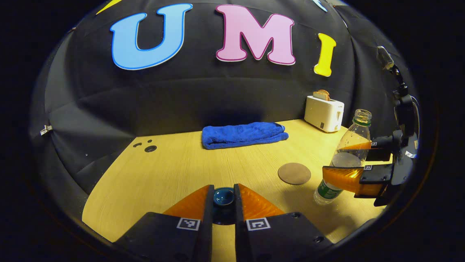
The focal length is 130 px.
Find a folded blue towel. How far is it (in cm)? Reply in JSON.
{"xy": [244, 134], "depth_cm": 56.3}
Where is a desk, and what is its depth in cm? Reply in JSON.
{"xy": [172, 173], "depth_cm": 35.2}
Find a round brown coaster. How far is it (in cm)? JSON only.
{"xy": [294, 173], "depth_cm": 30.8}
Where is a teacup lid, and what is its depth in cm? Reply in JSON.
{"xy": [223, 197], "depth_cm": 11.2}
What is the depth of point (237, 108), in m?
0.576
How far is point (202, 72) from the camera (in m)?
0.456
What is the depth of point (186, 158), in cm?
43.1
